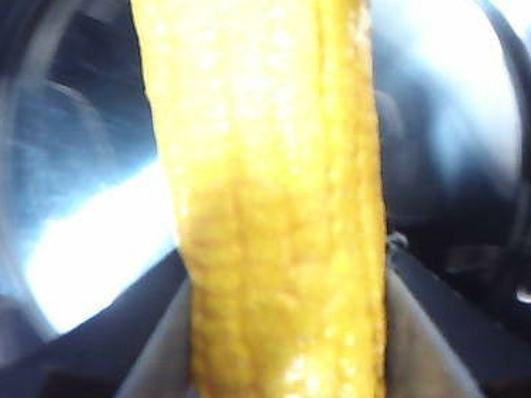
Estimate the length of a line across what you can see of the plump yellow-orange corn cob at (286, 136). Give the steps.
Real size ≈ 3.4 cm
Edge pixels: (158, 146), (376, 130)
Size in the image = √((376 − 158)² + (146 − 130)²) = 219 px
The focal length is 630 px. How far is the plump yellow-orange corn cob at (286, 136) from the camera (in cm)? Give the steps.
Depth = focal length × real size / size in the image = 630 × 3.4 / 219 = 9.8 cm
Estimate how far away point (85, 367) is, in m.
0.07
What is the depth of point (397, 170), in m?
0.17
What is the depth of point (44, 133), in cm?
17.2
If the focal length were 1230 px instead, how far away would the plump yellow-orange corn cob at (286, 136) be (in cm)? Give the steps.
Depth = focal length × real size / size in the image = 1230 × 3.4 / 219 = 19.1 cm
